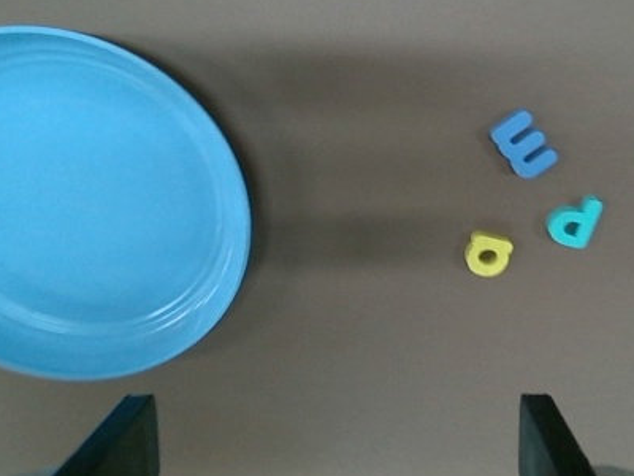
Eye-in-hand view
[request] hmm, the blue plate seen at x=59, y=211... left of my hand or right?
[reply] left
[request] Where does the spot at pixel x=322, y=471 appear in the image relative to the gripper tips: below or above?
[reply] below
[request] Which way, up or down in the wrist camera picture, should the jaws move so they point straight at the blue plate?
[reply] up
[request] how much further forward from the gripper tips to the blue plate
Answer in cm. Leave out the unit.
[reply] 17.0
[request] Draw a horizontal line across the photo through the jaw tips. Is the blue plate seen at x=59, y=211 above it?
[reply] yes
